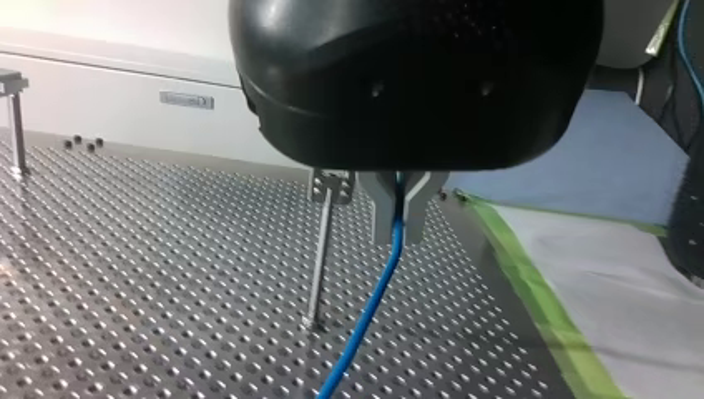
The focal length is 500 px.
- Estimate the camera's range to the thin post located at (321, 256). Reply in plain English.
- The z-distance from the camera to the thin post located at (321, 256) is 14.8in.
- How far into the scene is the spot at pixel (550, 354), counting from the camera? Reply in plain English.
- Measured from the camera, the spot at pixel (550, 354) is 16.3in away.
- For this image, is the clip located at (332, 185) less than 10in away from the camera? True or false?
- false
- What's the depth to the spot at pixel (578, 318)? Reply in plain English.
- The spot at pixel (578, 318) is at a depth of 19.1in.
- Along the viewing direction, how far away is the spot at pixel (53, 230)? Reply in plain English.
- The spot at pixel (53, 230) sits 18.5in from the camera.
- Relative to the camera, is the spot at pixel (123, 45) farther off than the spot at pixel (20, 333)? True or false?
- true
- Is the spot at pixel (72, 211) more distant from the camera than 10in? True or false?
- true
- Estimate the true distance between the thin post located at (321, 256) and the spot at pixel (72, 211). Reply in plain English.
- A string stretched from the thin post located at (321, 256) to the spot at pixel (72, 211) would measure 11.6in.
